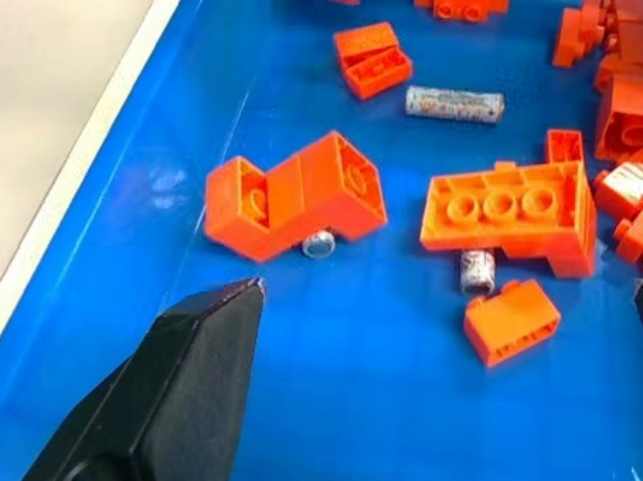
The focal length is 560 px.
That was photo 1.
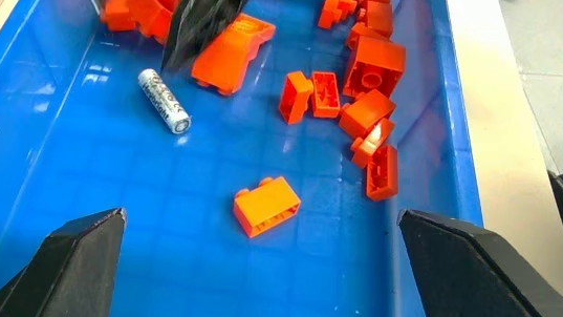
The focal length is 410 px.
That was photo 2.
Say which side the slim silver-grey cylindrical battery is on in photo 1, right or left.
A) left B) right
B
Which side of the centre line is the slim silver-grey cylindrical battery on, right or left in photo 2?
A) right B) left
B
